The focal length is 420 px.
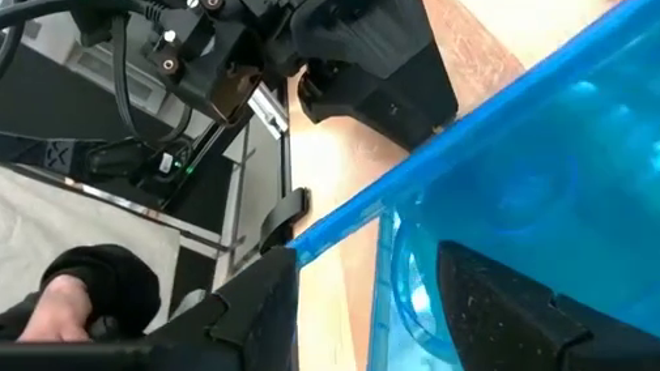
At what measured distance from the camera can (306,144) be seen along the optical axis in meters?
0.366

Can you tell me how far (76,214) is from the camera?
7.202 ft

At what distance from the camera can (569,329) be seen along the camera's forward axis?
62mm

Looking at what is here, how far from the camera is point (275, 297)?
77 mm

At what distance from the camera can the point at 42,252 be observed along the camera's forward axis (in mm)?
1962

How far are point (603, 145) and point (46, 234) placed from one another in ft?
7.834

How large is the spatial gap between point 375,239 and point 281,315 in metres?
0.156

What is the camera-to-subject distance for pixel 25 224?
1.989 m

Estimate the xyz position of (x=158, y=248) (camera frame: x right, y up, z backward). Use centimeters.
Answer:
(-97.3, -36.0, -241.0)

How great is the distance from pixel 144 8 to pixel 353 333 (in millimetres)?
186

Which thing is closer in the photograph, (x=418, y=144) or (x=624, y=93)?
(x=624, y=93)

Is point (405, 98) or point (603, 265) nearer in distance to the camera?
point (603, 265)

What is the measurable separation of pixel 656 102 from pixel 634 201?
0.114 feet

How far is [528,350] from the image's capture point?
68 millimetres

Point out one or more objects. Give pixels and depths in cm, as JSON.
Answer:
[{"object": "blue case", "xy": [562, 195], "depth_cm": 15.6}]

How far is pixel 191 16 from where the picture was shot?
0.622 feet

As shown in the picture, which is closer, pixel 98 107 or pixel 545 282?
pixel 545 282

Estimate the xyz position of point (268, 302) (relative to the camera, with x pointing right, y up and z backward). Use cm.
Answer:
(-1.1, -2.0, -7.3)
